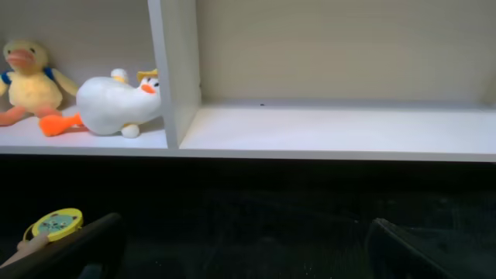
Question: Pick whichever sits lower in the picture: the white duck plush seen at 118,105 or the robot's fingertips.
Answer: In the picture, the robot's fingertips appear lower than the white duck plush seen at 118,105.

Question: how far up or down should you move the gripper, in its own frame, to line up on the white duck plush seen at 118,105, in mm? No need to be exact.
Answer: Move the gripper 31 millimeters down.

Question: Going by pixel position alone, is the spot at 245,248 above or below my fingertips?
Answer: The spot at 245,248 appears below the fingertips in the image.

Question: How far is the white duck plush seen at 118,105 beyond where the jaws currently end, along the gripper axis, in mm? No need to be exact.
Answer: Still 208 millimeters.

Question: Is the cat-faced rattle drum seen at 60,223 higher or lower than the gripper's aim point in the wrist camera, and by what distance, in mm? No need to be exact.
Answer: Shift 149 millimeters down to line up.

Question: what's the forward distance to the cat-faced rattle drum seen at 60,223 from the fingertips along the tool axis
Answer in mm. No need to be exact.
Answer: 136 millimeters or so.

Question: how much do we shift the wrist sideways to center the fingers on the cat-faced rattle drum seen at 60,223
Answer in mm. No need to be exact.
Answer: 220 millimeters left or so.

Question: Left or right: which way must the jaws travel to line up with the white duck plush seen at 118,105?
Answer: Pretty sure it's left.

